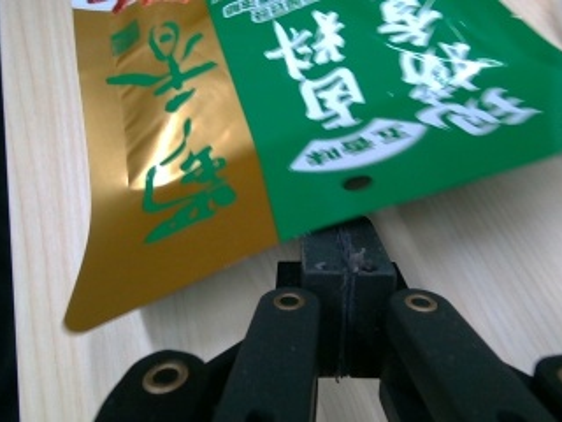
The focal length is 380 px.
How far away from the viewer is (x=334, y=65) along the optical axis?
5.10 inches

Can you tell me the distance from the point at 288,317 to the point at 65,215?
11.2 cm

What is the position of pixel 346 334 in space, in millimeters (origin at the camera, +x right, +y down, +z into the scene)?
(13, 25, 76)

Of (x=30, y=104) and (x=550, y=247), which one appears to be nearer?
(x=550, y=247)

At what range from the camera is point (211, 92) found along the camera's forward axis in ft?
0.440

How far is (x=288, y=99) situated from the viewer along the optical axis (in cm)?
12.8

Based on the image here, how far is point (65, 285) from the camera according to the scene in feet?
0.430

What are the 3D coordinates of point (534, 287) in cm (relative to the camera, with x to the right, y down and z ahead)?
(7.4, 2.2, 10.8)

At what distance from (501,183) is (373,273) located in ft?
0.249

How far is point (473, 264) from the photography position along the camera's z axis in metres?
0.113

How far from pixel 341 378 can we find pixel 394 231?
4.8cm

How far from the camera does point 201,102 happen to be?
0.133 meters

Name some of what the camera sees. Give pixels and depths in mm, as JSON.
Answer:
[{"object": "bag", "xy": [380, 104], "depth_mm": 121}]

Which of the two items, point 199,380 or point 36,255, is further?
point 36,255

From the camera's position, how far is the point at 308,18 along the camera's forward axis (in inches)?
5.42

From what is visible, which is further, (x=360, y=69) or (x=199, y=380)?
(x=360, y=69)

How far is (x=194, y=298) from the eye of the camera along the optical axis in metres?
0.123

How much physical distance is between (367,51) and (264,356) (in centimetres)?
11.0
